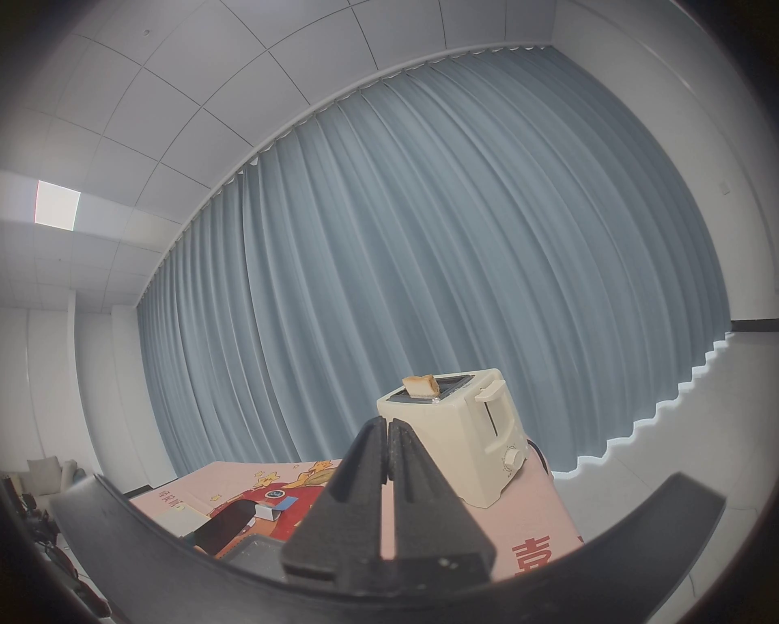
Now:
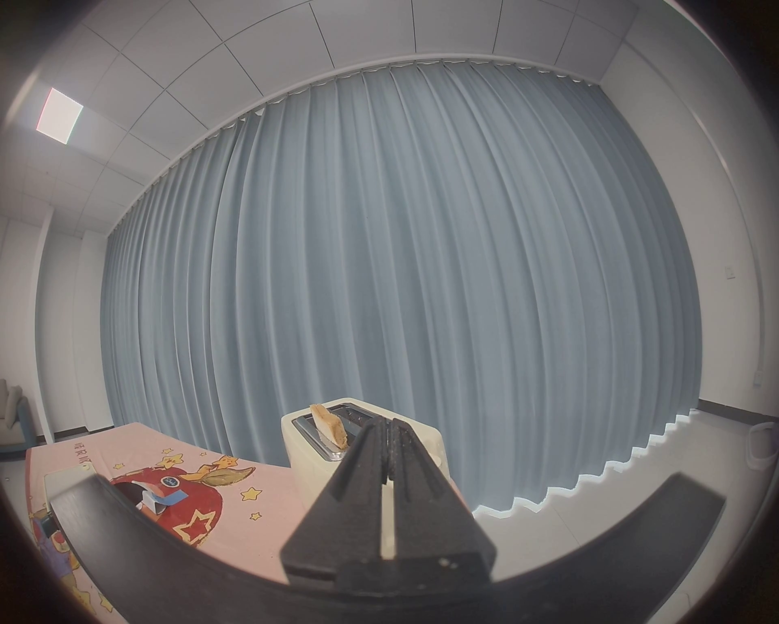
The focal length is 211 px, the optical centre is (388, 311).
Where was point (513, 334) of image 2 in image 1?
[539, 302]
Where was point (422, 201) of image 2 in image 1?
[428, 206]
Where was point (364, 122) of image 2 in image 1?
[355, 148]
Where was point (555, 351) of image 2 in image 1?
[581, 308]
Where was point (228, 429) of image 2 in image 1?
[300, 451]
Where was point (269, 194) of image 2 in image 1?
[290, 234]
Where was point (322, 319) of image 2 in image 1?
[368, 330]
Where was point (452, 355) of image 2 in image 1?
[490, 334]
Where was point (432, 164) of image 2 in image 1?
[428, 170]
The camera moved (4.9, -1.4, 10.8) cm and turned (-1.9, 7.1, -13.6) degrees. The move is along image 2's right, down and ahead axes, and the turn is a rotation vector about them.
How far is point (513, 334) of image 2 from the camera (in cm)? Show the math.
Match in image 1: (539, 302)
Lens distortion: too large to triangulate
Estimated depth ≈ 77.9 cm
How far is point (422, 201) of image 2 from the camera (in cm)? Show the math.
Match in image 1: (428, 206)
Lens distortion: too large to triangulate
Estimated depth ≈ 87.4 cm
